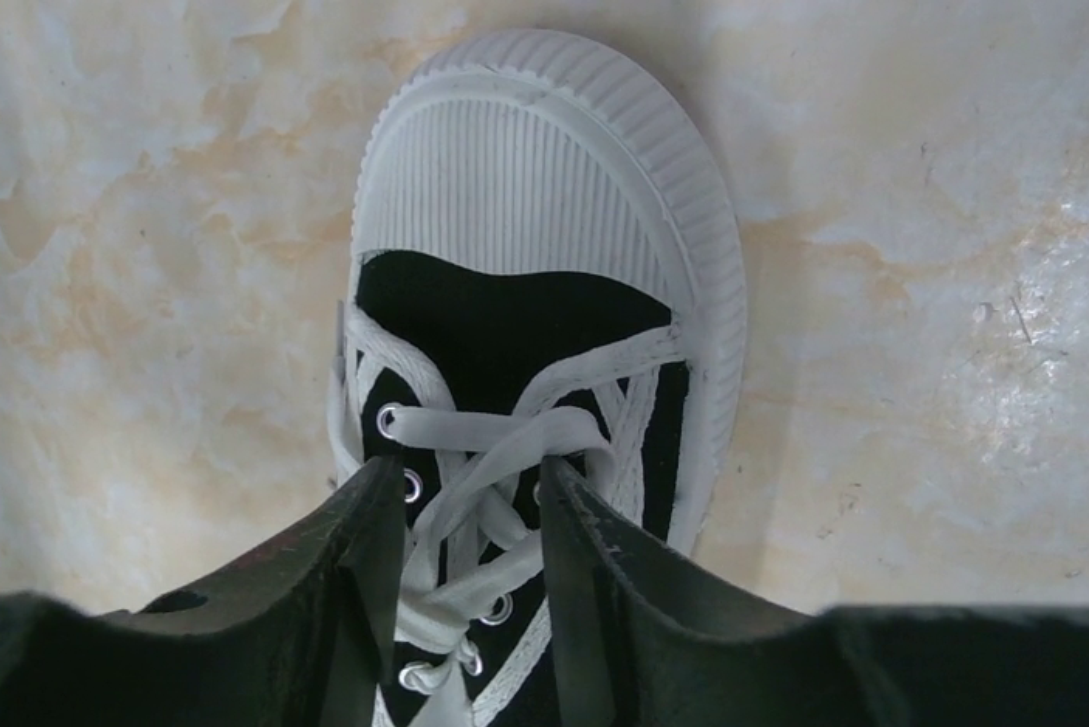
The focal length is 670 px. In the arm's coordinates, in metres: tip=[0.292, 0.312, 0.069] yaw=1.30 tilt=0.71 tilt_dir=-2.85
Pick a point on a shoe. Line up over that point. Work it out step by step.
Shoe: pixel (541, 341)
Spot straight below the gripper: (467, 468)
Error right in the image ≈ 0.012 m
Error up in the image ≈ 0.027 m
Image right, in the arm's axes = (cos(yaw), sin(yaw)) = (cos(1.30), sin(1.30)) = (0.267, 0.964)
Image up, in the arm's axes = (-sin(yaw), cos(yaw)) = (-0.964, 0.267)
Move = error right × image right + error up × image up = 0.012 × (0.267, 0.964) + 0.027 × (-0.964, 0.267) = (-0.023, 0.019) m
Goal = tip + move = (0.292, 0.312) + (-0.023, 0.019) = (0.269, 0.331) m
Distance to move = √((-0.023)² + 0.019²) = 0.030 m
Lined up before moving (within 0.02 m)? 0.030 ≥ 0.02, so no
